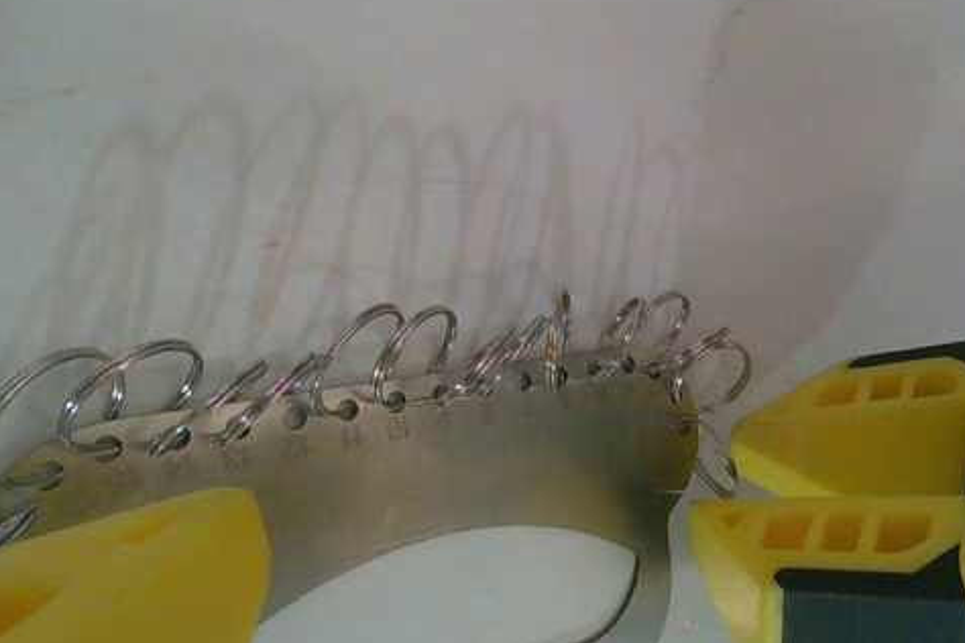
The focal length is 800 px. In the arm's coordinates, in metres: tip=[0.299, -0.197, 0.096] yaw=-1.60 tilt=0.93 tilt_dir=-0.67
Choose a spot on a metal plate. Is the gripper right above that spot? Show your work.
Metal plate: pixel (593, 458)
Where the gripper would land: (354, 491)
Gap right in the image ≈ 0.058 m
Gap up in the image ≈ 0.005 m
Image right, in the arm's axes = (cos(yaw), sin(yaw)) = (cos(-1.60), sin(-1.60)) = (-0.029, -1.000)
Image up, in the arm's axes = (-sin(yaw), cos(yaw)) = (1.000, -0.029)
Move = gap right × image right + gap up × image up = 0.058 × (-0.029, -1.000) + 0.005 × (1.000, -0.029) = (0.003, -0.058) m
Target = tip + move = (0.299, -0.197) + (0.003, -0.058) = (0.302, -0.255) m
Length of the move = √(0.003² + (-0.058)²) = 0.058 m
Lined up (within 0.02 m)? 0.058 ≥ 0.02, so no
